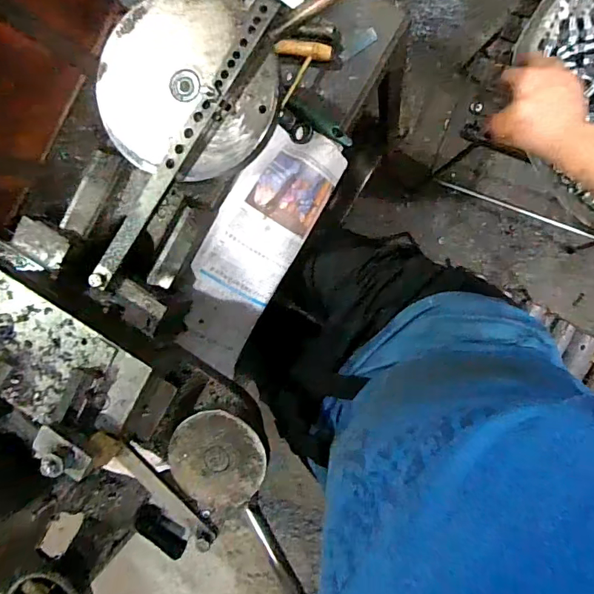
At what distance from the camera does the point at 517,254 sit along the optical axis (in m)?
1.195

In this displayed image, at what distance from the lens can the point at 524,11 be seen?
1.832 feet

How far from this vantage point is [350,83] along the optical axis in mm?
544

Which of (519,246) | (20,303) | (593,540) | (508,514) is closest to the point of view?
(593,540)

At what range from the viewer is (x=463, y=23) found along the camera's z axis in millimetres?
1144

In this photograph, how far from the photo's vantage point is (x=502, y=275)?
4.000 ft

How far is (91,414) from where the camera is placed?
43.7 cm

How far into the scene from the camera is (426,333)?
0.527 meters

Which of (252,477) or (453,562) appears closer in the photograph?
(453,562)

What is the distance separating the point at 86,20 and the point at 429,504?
0.656 meters

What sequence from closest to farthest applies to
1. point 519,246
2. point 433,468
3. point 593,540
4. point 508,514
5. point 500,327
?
point 593,540 < point 508,514 < point 433,468 < point 500,327 < point 519,246

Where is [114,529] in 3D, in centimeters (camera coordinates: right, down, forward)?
(-27.8, 35.4, 69.9)

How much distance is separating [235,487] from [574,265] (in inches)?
44.27

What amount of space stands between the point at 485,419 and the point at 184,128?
375 millimetres

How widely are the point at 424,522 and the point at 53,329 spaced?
37.5cm

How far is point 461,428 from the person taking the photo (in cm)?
28.3

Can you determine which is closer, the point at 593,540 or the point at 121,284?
the point at 593,540

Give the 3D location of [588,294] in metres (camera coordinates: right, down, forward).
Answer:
(0.799, -0.007, 1.159)

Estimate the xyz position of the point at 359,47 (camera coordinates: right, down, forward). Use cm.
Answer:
(7.8, -31.1, 53.2)

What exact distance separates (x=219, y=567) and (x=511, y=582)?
4.780 ft

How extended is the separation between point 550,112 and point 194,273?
43.7 centimetres

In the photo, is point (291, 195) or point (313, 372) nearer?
point (291, 195)

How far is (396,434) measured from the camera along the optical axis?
13.77 inches
